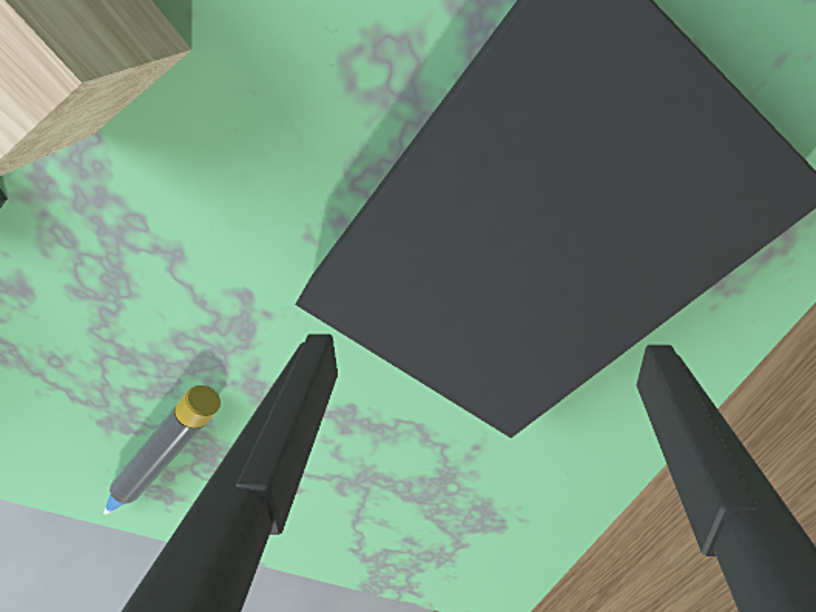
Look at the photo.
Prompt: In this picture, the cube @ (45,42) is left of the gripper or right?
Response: left

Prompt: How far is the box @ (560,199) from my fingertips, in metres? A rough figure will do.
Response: 0.08 m.

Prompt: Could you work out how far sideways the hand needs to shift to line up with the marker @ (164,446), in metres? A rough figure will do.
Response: Probably 0.16 m left.

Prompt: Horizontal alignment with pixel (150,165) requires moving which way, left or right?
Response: Left!

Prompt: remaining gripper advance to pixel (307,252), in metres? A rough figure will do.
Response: Approx. 0.10 m.

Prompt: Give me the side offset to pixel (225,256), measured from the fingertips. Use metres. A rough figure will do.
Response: Should be 0.11 m left.

